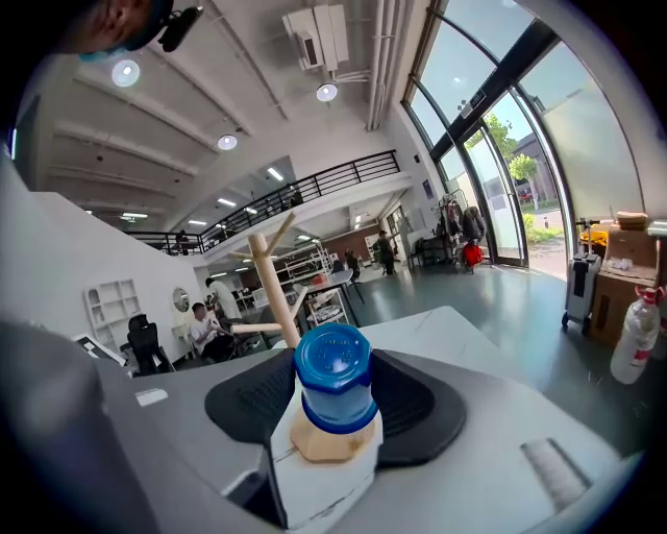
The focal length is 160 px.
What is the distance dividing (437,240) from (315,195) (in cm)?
377.5

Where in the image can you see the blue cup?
(335, 387)

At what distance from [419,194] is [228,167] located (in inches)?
258.80

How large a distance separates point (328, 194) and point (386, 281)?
2.971m

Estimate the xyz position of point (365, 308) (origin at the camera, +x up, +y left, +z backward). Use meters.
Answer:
(-0.690, -0.592, -2.880)

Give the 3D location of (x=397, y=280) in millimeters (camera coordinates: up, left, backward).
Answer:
(-223, -1657, -3916)

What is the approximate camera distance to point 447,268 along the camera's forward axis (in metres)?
3.185

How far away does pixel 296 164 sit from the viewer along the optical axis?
455.7cm

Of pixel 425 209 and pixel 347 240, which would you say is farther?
pixel 347 240

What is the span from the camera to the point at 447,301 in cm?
192.6

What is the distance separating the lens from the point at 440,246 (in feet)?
11.487

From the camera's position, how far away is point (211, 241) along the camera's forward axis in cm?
544.1

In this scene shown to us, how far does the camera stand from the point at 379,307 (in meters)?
2.687

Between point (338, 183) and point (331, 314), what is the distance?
169.88 inches

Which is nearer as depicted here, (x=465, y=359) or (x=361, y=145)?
(x=465, y=359)

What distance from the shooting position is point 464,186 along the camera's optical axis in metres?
2.447

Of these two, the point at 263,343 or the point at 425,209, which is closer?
the point at 263,343

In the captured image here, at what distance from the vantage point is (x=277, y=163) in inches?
190.56
